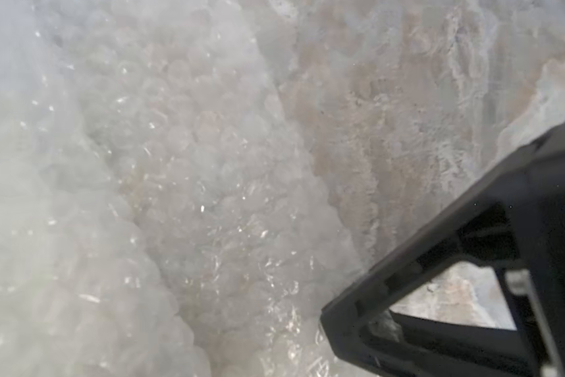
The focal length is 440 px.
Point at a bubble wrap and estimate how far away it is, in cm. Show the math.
Pixel: (247, 239)
Endpoints: (196, 339), (356, 255)
Apparent span = √((356 − 196)² + (339 − 255)²) = 181 px
Real span ≈ 6.2 cm
Depth = focal length × real span ÷ apparent span = 440 × 6.2 ÷ 181 = 15.1 cm
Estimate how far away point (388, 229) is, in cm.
16.2
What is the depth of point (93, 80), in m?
0.15
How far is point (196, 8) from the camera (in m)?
0.16
